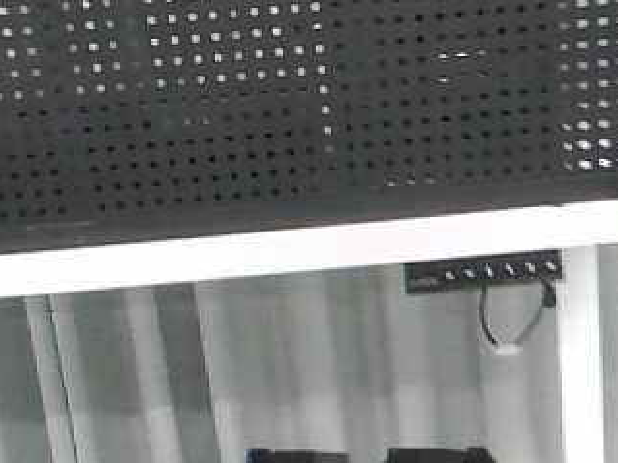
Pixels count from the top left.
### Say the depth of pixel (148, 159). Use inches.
Approximately 31.0 in.

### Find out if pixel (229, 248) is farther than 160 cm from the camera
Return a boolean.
false

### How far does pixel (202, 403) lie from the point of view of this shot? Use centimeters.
It's about 160.3 cm away.

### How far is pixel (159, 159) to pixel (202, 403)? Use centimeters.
88.8 cm or so.

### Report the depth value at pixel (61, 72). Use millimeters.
The depth is 772 mm.

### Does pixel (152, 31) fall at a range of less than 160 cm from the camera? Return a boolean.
true

